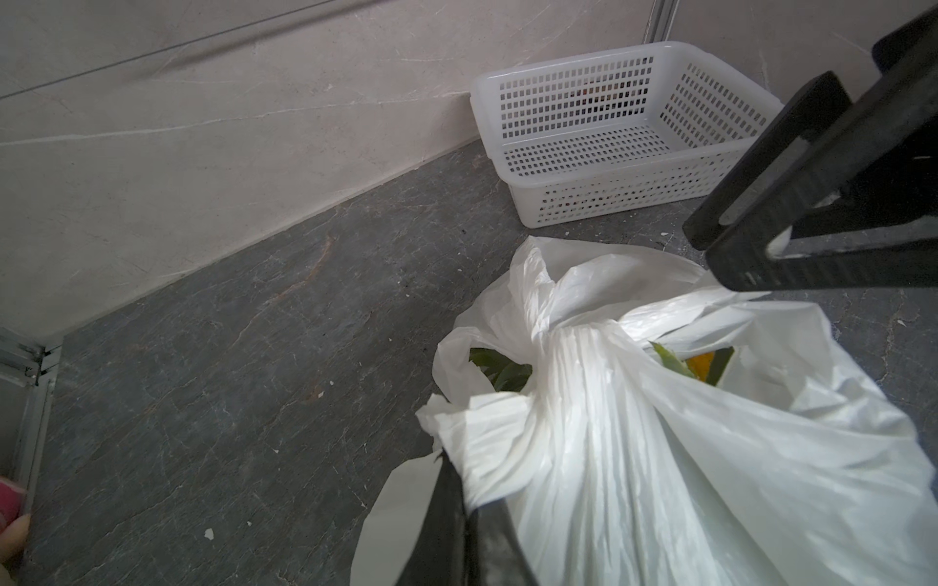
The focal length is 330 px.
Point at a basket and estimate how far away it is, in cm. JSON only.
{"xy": [623, 129], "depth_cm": 56.1}
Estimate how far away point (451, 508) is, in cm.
7.1
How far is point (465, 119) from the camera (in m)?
0.589
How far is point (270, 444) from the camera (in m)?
0.323
